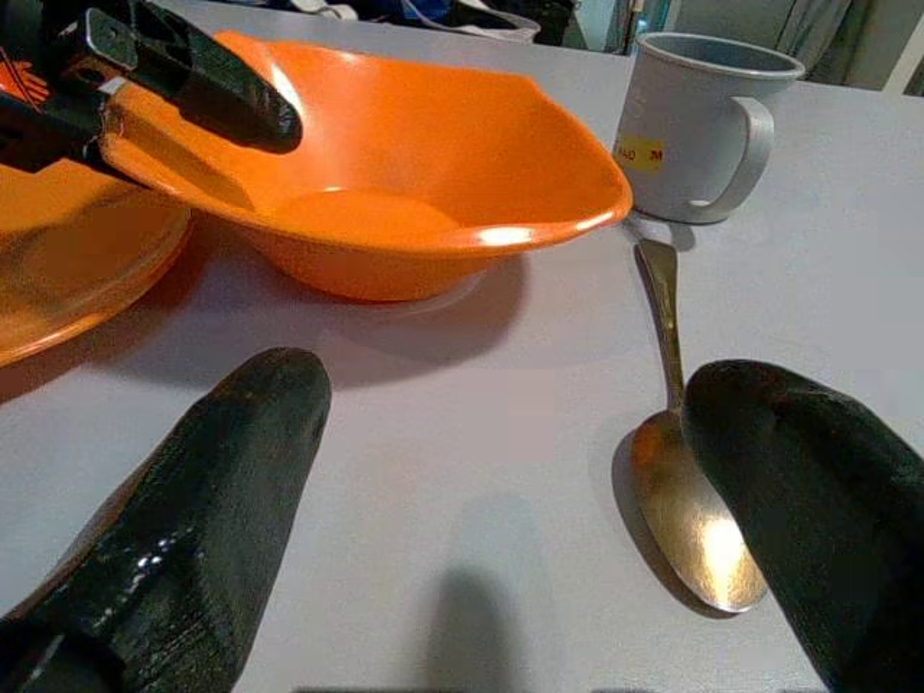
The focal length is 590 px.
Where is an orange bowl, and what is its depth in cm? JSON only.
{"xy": [428, 172], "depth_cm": 28.4}
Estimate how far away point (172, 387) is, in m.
0.176
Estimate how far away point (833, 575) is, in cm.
6.9
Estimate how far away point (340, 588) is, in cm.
13.1
